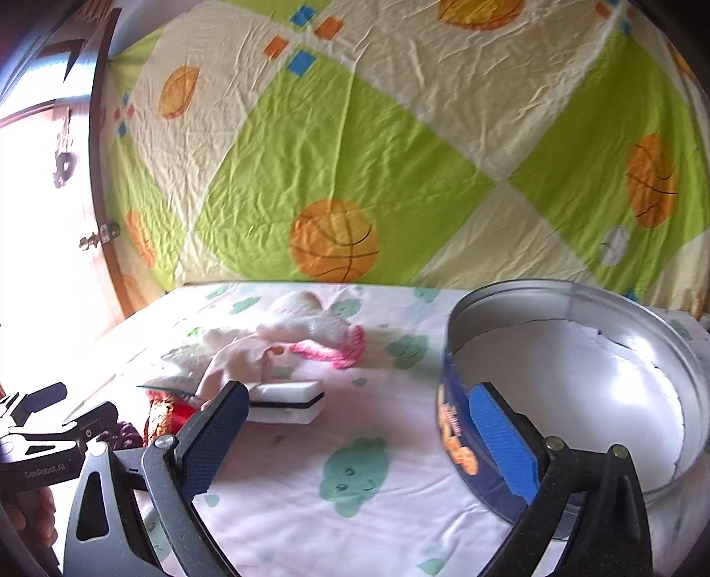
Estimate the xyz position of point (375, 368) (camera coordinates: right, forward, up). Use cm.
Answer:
(1.7, 27.1, -6.4)

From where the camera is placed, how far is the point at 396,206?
1.170 ft

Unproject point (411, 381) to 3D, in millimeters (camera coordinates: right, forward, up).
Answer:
(50, 247, -72)

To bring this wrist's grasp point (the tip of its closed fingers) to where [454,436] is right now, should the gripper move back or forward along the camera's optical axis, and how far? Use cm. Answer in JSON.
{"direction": "forward", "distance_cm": 2.3}

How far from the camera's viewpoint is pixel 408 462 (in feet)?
0.56

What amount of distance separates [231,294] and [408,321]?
14.02 inches

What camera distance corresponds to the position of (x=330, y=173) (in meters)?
0.35

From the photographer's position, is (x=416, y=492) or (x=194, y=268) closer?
(x=416, y=492)

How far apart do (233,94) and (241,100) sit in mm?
25

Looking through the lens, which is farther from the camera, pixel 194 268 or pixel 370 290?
pixel 194 268

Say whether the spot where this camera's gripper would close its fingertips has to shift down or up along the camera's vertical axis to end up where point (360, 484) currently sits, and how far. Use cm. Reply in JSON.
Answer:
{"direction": "down", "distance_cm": 8.5}

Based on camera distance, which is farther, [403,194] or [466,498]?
[403,194]

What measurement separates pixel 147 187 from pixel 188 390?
0.57 meters

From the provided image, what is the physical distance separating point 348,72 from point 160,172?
0.45 m

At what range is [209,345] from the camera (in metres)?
0.25

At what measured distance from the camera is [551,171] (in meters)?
0.27

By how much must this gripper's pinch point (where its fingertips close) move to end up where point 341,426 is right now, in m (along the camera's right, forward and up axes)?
(-0.015, 0.078, -0.062)

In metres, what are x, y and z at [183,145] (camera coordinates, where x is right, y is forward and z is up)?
(-0.346, 0.386, 0.316)

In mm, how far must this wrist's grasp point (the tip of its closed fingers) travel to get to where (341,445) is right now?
94

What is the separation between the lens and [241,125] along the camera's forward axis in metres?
0.34

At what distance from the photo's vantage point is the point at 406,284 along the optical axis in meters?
0.44

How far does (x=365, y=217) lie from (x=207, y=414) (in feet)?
1.13

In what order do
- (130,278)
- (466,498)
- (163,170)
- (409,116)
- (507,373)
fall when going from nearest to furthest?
(466,498), (507,373), (409,116), (163,170), (130,278)

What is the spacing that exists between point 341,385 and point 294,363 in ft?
0.22

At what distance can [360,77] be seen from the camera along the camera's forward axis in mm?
270

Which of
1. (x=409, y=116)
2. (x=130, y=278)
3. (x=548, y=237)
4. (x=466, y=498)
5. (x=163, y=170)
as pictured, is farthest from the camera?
(x=130, y=278)

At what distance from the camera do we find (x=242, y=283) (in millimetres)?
527
